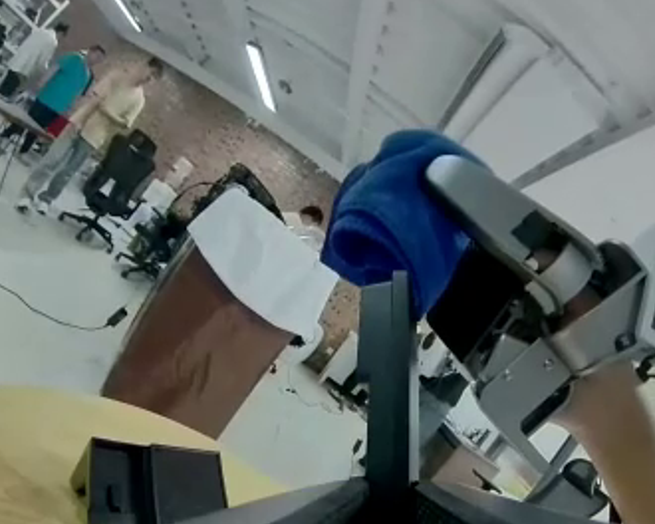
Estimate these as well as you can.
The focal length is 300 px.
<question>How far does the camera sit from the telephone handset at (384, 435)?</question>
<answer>3.5 inches</answer>
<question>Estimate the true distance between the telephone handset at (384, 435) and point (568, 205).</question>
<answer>119.6 inches</answer>
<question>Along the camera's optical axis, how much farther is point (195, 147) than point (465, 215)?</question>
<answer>181.5 inches</answer>
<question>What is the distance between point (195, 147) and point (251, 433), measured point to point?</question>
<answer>173.1 inches</answer>
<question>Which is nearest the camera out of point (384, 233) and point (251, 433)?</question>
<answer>point (384, 233)</answer>
